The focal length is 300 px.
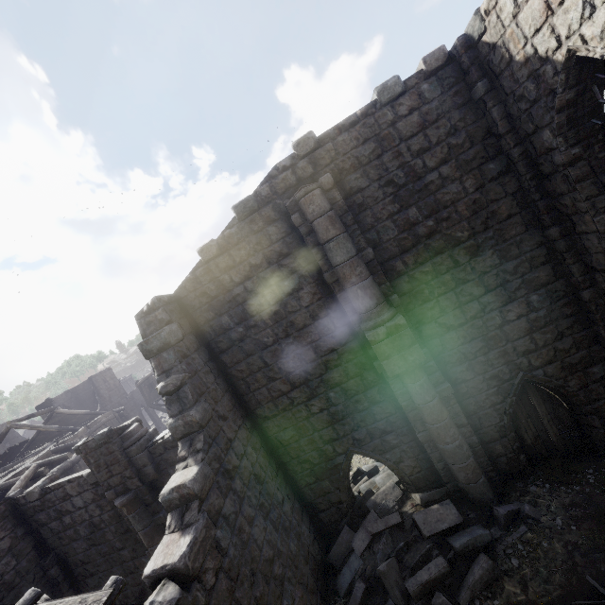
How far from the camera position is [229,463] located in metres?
6.99

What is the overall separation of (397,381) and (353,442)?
2357mm

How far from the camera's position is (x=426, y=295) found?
25.7 ft

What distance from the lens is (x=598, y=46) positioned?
14.6 ft

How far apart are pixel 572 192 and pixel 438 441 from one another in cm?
643

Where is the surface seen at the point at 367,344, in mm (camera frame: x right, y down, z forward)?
(1692, 1099, 7902)

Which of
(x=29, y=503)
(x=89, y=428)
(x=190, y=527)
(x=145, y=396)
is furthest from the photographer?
(x=145, y=396)

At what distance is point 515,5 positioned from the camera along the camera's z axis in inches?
206

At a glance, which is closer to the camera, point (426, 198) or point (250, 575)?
point (250, 575)

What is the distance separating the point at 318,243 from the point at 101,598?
7518 mm

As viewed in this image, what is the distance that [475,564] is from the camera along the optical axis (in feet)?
21.7

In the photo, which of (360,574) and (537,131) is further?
(360,574)

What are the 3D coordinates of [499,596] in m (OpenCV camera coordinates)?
(3.97, 5.93, 6.09)

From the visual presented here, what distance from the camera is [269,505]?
7598 mm

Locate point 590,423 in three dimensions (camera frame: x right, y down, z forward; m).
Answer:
(7.39, 3.12, 7.77)

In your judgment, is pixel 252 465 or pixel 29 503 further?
pixel 29 503

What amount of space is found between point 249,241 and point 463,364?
6.55 meters

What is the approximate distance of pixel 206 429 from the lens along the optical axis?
22.6 feet

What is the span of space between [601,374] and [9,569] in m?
18.2

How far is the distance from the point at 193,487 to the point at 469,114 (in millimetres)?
9952

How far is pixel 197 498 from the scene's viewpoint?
5.67 m

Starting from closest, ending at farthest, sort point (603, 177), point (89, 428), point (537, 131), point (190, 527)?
point (190, 527) → point (603, 177) → point (537, 131) → point (89, 428)

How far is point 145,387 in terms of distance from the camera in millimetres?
34156
